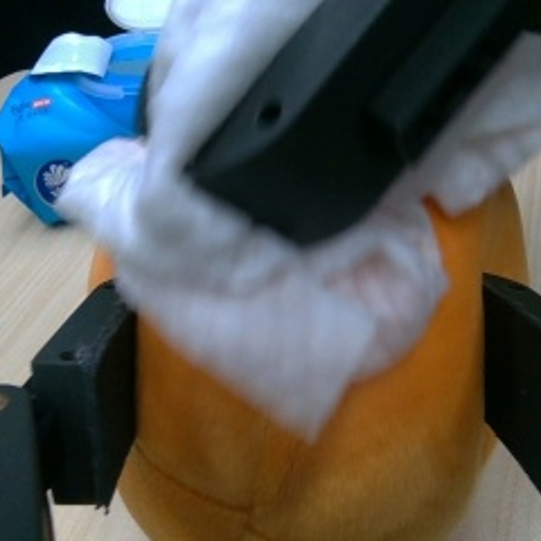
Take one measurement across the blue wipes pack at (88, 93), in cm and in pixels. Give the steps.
Real size ≈ 13.7 cm
Opposite edges: (3, 195), (141, 31)
Apparent size = √((141 − 3)² + (195 − 31)²) = 214 px
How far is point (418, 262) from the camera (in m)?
0.078
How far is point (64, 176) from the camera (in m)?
0.282
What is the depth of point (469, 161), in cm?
7.5
